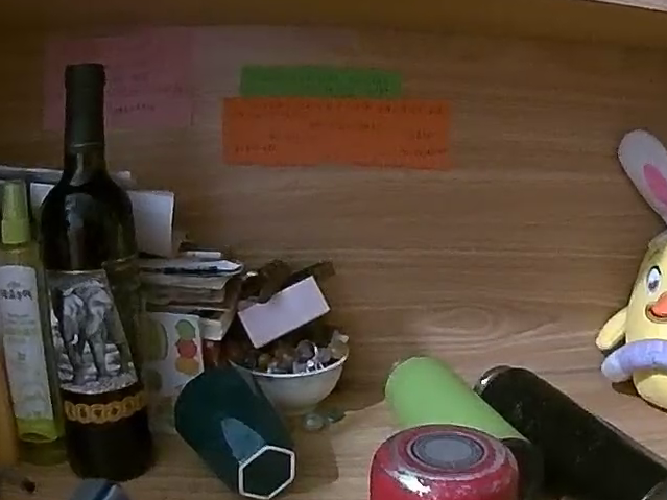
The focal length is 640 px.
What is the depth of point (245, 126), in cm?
56.8
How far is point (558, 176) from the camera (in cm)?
62.8
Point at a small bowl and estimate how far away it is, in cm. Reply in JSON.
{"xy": [300, 370], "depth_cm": 53.2}
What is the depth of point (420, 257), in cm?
63.2
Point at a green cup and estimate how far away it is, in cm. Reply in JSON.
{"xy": [441, 401], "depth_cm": 47.3}
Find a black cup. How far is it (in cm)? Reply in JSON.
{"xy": [587, 463], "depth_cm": 40.3}
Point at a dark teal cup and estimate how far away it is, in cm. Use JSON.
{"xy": [237, 443], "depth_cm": 41.8}
